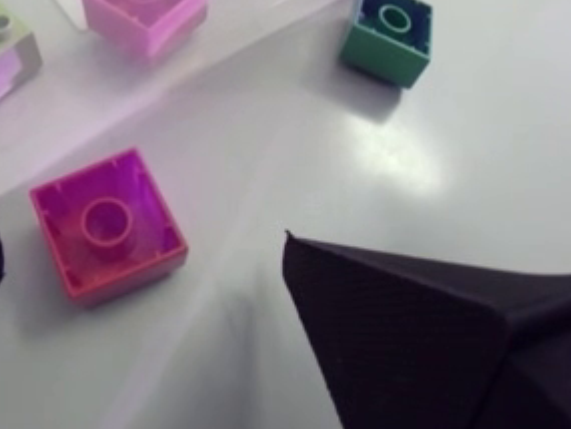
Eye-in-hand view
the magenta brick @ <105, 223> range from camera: 11cm
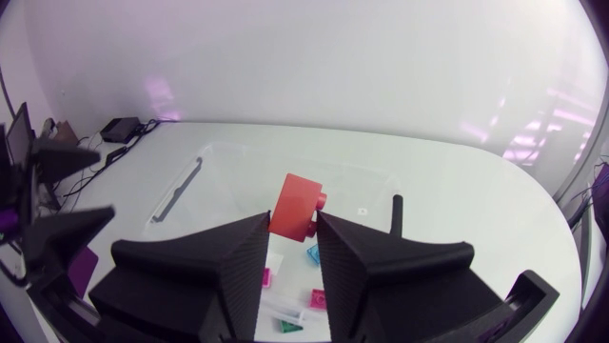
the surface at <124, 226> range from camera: 40cm
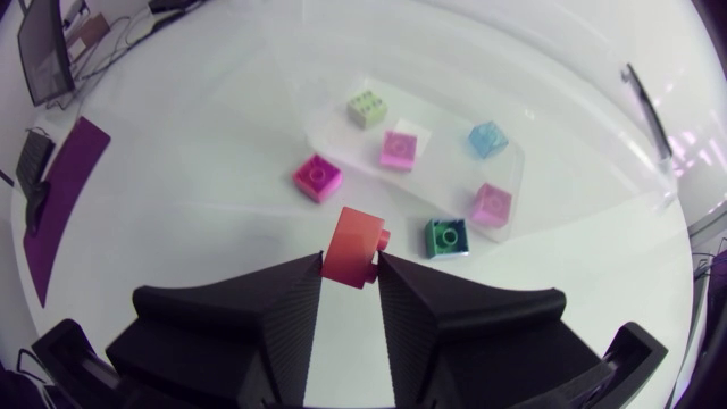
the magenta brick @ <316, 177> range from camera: 23cm
